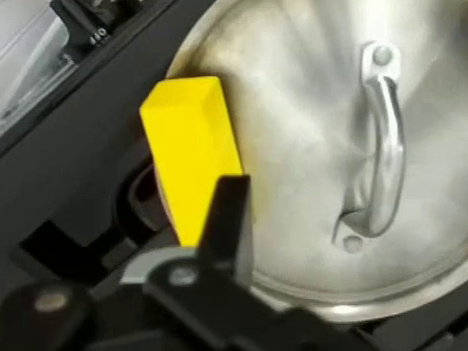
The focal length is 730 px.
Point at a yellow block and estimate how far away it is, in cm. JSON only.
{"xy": [182, 109], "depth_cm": 29.0}
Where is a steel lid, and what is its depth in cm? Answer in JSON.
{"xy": [360, 2], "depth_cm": 32.1}
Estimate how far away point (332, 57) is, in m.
0.33
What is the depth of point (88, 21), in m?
0.40
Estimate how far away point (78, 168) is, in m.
0.34
